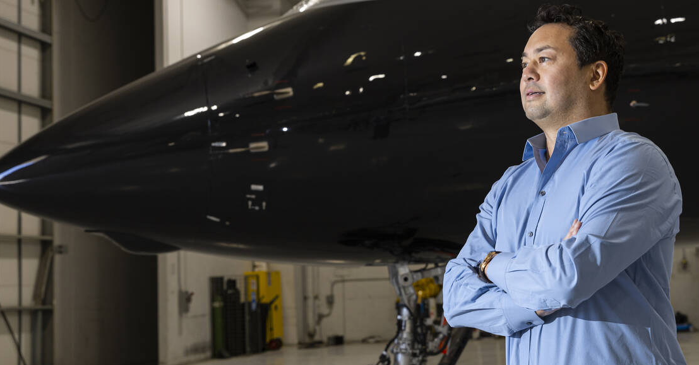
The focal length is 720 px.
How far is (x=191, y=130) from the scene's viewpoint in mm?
3613

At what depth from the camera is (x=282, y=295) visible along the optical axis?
1759 cm

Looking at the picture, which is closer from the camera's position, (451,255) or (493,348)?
(451,255)

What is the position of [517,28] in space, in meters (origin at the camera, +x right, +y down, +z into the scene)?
(0.85, -0.78, 3.66)

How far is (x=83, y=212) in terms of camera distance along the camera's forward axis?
3683 millimetres

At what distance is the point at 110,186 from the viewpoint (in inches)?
143

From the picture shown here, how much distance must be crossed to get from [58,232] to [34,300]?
121 cm

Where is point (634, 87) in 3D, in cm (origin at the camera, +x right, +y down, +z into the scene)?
(137, -45, 347)

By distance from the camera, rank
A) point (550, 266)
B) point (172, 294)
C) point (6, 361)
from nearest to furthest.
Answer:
point (550, 266), point (6, 361), point (172, 294)

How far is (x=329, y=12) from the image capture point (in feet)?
13.2

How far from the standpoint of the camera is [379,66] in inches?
145

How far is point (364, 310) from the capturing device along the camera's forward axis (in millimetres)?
17602

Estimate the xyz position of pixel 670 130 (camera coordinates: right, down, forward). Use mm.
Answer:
(1527, -247, 3441)

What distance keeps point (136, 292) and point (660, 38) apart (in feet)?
41.5

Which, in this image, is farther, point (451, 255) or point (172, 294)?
point (172, 294)

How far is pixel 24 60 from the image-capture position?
37.7 feet

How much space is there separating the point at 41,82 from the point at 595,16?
34.3ft

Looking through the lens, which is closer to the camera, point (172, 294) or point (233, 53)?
point (233, 53)

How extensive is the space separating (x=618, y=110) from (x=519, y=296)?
85.3 inches

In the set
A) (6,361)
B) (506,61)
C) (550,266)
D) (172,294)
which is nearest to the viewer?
(550,266)

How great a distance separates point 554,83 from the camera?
182 cm

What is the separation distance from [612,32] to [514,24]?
1.84 metres

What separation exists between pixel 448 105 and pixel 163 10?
10.6 m
